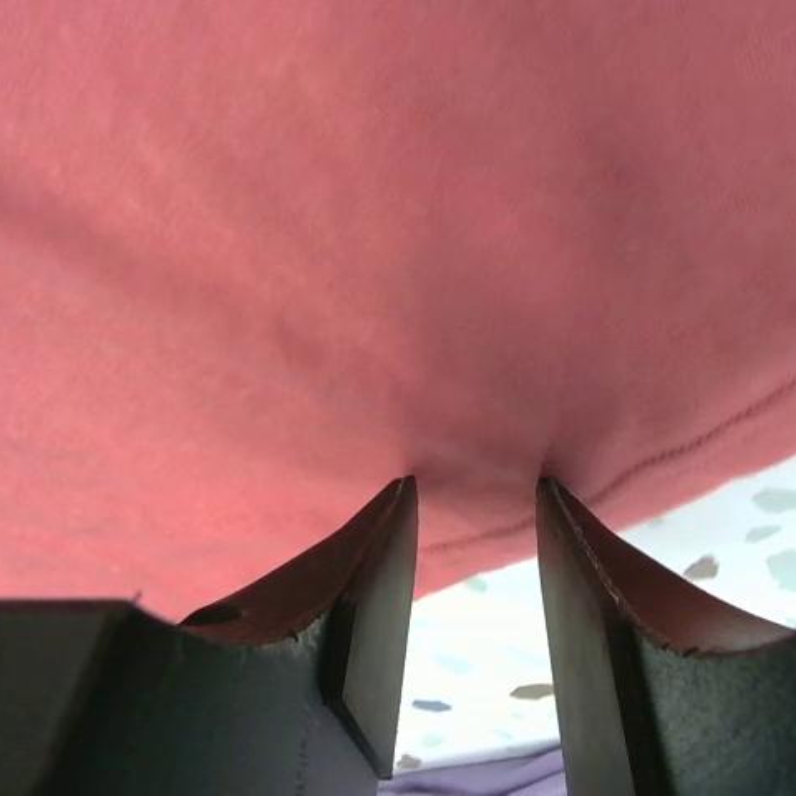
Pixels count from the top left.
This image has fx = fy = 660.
sideways offset of the red cloth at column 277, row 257 from fingertips:
3.5 centimeters to the left
forward reach from the fingertips to the red cloth:
1.5 centimeters
